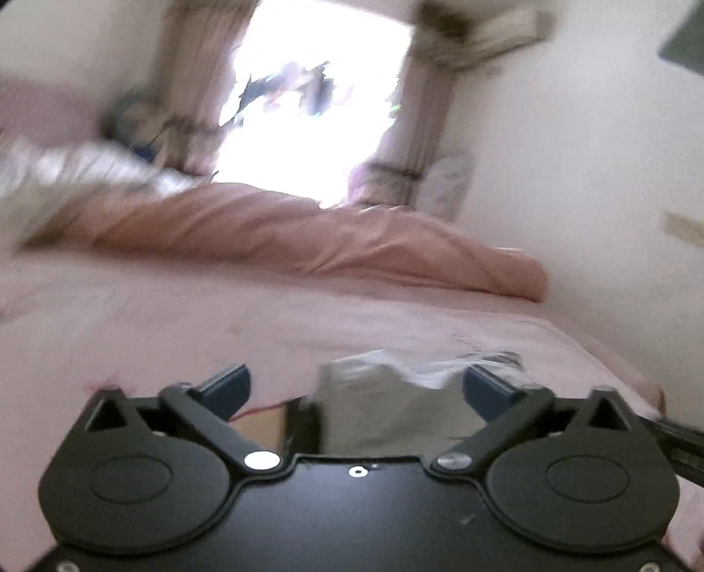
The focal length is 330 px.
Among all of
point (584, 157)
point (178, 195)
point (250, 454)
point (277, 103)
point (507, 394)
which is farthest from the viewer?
point (277, 103)

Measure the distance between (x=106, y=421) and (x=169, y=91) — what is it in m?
2.47

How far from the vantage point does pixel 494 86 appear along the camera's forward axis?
1968 mm

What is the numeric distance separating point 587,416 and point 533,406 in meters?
0.02

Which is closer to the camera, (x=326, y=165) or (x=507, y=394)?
(x=507, y=394)

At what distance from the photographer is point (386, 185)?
2494 mm

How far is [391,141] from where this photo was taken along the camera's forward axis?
238.4 cm

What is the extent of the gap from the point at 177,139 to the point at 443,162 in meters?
1.99

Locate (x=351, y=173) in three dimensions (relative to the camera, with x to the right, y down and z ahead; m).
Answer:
(-0.056, -0.983, 2.641)

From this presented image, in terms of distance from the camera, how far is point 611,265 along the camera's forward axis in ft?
3.69

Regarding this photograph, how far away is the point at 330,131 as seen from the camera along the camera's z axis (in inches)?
108.79

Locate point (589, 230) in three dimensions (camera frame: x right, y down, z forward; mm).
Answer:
(1101, -282, 1252)

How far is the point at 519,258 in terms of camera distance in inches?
32.96

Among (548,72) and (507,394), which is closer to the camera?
(507,394)

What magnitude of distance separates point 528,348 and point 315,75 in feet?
9.80

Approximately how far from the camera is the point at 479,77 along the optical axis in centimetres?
212.6

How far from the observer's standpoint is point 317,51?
2.36 metres
